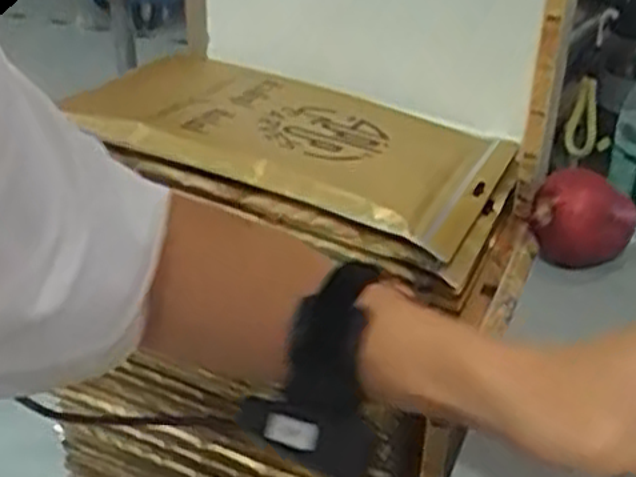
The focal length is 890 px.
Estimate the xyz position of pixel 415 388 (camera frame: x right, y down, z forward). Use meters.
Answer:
(0.047, 0.073, 0.433)

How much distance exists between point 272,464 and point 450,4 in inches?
16.53

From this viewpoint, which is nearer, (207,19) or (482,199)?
(482,199)

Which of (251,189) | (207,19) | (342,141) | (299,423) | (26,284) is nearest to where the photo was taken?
(26,284)

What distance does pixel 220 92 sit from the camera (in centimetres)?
80.3

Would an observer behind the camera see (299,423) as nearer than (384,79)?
Yes

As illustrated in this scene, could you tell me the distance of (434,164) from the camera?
74.1 cm

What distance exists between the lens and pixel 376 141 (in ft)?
2.47

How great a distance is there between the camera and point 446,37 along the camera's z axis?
29.42 inches

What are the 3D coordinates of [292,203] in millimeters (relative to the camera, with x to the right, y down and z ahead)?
(-18, -26, 653)

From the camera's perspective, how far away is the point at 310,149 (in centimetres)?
72.4

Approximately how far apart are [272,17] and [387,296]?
48.7 centimetres

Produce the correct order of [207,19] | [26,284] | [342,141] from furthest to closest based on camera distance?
[207,19]
[342,141]
[26,284]

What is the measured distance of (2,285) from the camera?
33.3cm

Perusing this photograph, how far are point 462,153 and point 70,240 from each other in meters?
0.46

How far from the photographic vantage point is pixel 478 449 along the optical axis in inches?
20.63

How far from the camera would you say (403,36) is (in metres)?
0.78

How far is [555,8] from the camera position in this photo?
71.0 centimetres

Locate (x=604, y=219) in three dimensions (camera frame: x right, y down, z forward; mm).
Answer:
(226, -15, 698)

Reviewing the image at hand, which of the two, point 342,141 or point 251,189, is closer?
point 251,189

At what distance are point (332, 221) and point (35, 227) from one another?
32.3cm

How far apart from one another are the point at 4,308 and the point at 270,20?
577 mm

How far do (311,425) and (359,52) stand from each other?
0.47 m
